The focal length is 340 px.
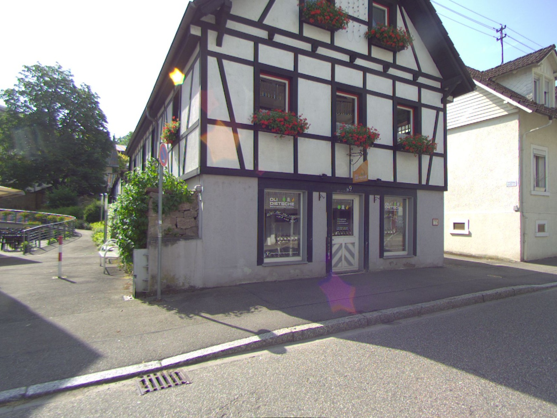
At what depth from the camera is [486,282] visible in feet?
25.5

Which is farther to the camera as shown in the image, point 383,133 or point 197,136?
point 383,133

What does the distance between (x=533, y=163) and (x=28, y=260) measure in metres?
19.0

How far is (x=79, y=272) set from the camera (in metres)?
9.34

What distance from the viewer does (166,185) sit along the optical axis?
7283 mm

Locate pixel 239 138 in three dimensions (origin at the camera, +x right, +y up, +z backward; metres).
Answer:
(-0.84, 1.47, -7.54)

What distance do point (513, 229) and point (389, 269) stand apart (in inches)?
246

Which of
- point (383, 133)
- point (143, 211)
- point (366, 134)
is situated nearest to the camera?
point (143, 211)

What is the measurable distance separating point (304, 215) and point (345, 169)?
1.65 m

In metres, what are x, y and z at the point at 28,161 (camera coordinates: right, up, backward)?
(-29.90, 5.49, -42.45)

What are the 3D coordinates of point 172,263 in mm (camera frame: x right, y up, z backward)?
(-2113, -1043, -6938)

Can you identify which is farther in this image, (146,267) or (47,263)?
(47,263)

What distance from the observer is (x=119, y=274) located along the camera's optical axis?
9.20 meters

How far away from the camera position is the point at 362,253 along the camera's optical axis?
9.15 m

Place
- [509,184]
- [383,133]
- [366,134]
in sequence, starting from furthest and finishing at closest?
[509,184] > [383,133] > [366,134]

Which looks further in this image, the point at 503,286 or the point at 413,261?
the point at 413,261

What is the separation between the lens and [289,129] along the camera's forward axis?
771cm

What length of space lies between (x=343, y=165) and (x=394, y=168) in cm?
187

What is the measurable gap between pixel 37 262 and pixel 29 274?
288cm

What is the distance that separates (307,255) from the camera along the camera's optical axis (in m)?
8.37

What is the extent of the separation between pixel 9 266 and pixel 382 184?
36.5 ft

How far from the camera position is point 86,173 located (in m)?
35.5

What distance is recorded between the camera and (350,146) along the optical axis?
8.93m
